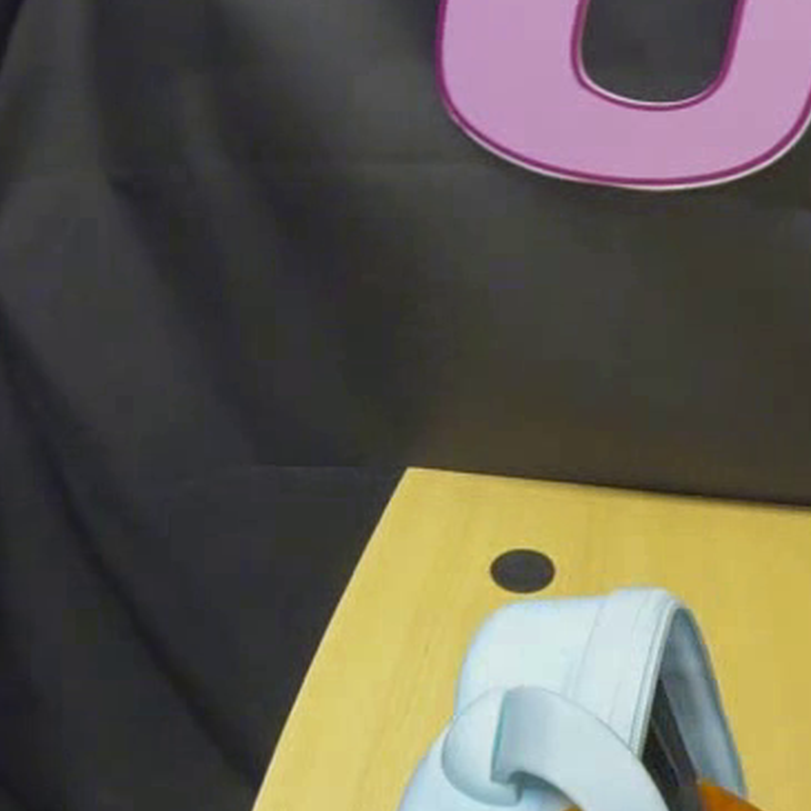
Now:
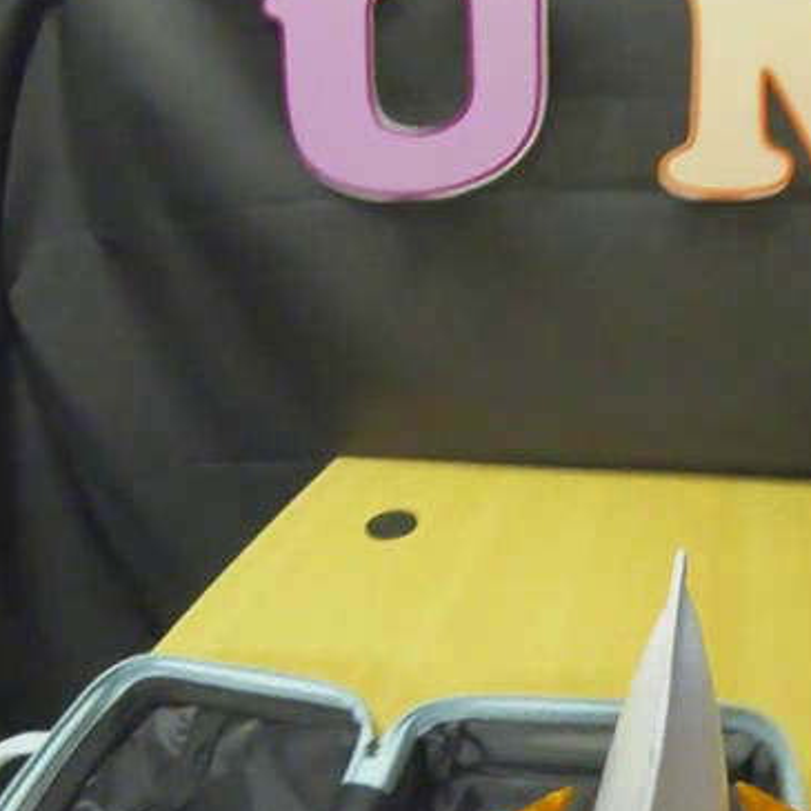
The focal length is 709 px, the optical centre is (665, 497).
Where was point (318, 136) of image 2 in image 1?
[483, 83]
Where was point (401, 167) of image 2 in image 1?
[603, 145]
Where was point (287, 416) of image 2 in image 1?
[354, 416]
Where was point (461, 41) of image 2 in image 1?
[724, 6]
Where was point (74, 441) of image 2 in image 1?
[64, 439]
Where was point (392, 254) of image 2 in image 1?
[555, 246]
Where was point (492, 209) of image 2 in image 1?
[698, 212]
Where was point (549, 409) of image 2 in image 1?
[700, 438]
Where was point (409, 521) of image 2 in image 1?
[543, 564]
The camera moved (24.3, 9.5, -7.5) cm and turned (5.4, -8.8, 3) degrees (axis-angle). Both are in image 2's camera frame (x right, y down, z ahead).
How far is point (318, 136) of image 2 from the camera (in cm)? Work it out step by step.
Same point in image 1: (483, 83)
Lens distortion: too large to triangulate
Depth ≈ 52.2 cm
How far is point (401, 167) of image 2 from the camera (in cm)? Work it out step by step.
Same point in image 1: (603, 145)
Lens distortion: too large to triangulate
Depth ≈ 54.1 cm
